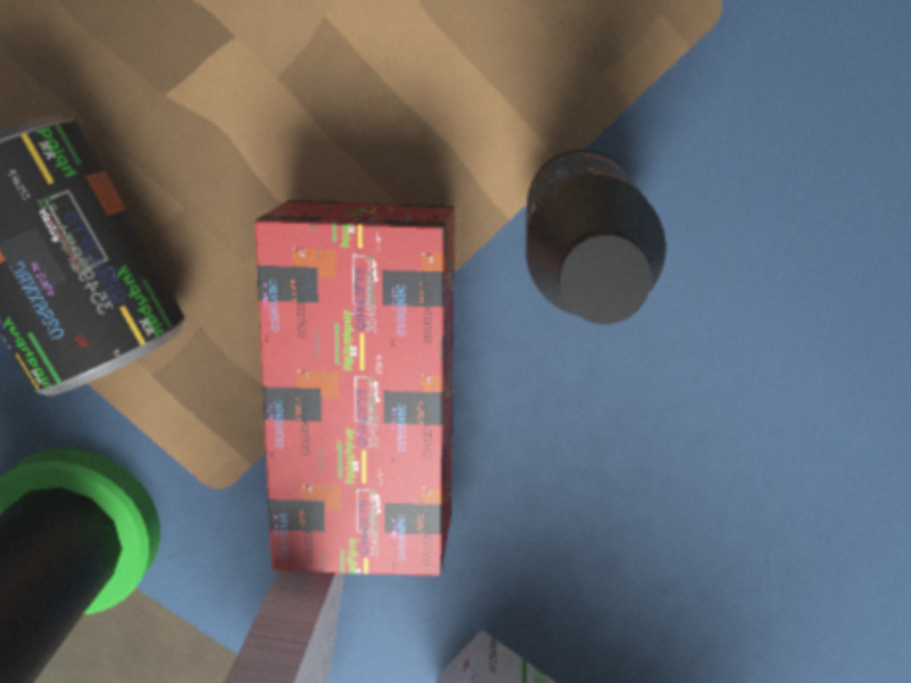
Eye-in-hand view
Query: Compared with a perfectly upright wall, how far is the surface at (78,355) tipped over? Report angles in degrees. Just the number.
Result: 82
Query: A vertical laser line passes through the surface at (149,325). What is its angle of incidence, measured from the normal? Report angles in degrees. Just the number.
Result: 60
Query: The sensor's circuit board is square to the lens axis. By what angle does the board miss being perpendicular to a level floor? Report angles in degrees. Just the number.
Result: 73
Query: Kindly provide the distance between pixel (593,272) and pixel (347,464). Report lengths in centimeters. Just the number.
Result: 19
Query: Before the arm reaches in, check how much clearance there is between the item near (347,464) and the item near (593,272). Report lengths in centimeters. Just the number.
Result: 4
